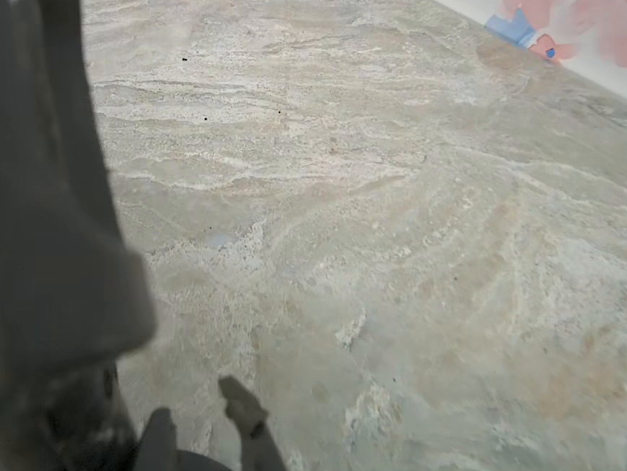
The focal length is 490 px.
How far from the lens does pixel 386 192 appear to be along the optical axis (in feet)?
1.139

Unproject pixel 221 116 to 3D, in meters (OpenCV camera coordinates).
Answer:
(-0.076, -0.090, 0.378)

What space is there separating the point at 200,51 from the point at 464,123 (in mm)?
239

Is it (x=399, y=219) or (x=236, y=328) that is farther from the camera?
(x=399, y=219)

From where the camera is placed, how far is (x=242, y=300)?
27.6 cm

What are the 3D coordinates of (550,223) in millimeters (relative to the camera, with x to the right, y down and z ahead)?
(146, -11, 350)

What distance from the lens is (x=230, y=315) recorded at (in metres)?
0.269

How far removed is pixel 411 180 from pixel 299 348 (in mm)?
150

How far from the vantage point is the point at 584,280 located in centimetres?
32.3

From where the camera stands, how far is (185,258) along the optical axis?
287 millimetres

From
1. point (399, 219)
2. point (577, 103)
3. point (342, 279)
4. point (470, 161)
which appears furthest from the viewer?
point (577, 103)

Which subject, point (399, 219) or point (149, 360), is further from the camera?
point (399, 219)

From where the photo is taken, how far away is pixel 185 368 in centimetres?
24.6

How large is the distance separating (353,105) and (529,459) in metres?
0.252

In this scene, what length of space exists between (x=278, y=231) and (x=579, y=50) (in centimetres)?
36.8

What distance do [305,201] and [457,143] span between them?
0.135m

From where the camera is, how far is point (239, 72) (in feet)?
1.384

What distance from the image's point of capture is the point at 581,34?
49.3cm

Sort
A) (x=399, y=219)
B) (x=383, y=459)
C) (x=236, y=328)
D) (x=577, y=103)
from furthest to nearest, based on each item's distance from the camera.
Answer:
(x=577, y=103)
(x=399, y=219)
(x=236, y=328)
(x=383, y=459)

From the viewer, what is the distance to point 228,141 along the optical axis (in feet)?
1.180

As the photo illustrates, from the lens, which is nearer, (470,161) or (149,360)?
(149,360)

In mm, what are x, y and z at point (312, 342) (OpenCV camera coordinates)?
(-4, 50, 268)

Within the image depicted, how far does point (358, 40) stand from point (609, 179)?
9.07 inches
